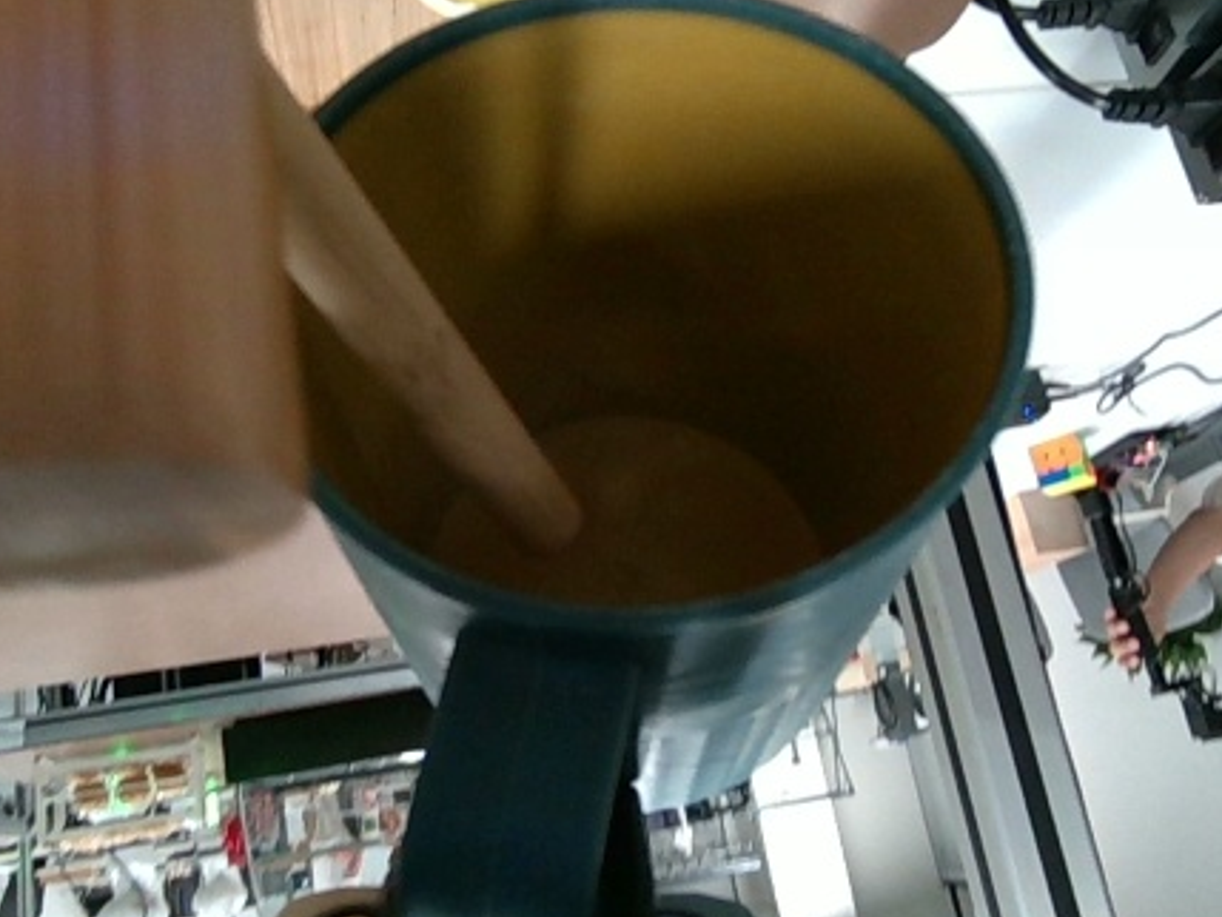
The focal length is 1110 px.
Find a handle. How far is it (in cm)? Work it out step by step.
Pixel: (343, 254)
Endpoints: (352, 349), (432, 293)
Size in pixels = √((432 − 352)² + (349 − 293)²) = 98 px
Actual size ≈ 1.1 cm
Distance = focal length × actual size ÷ size in pixels = 1110 × 1.1 ÷ 98 = 12.5 cm
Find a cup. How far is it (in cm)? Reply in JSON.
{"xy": [727, 254], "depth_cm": 16.0}
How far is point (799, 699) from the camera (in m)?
0.134
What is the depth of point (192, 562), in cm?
8.3
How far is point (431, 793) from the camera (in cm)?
10.5
